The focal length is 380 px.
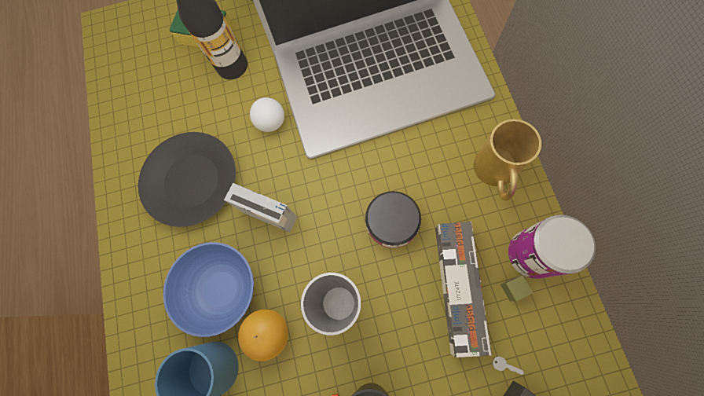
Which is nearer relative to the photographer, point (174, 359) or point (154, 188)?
point (174, 359)

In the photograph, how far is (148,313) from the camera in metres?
0.595

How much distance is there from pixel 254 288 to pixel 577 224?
0.464 meters

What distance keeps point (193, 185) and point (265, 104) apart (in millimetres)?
186

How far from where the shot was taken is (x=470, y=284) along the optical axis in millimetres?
537

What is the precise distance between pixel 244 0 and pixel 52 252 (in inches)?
58.68

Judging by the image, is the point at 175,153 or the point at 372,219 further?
the point at 175,153

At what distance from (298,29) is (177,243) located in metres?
0.423

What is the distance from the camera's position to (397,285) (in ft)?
1.907

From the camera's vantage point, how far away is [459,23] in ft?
2.248

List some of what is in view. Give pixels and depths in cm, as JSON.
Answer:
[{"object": "ball", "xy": [266, 115], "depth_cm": 61.6}, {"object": "box", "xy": [462, 291], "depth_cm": 53.5}, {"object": "can", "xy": [393, 219], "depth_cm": 57.4}, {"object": "key", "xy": [503, 364], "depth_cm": 53.9}]

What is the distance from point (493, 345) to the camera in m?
0.550

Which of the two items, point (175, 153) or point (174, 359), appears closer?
point (174, 359)

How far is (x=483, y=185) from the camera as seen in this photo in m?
0.615

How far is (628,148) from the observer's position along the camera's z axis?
2.720ft

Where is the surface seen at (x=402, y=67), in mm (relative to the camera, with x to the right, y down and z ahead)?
(89, -229, 669)

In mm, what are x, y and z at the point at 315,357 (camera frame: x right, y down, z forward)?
(-54, 236, 561)

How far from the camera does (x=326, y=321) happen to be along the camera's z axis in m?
0.532
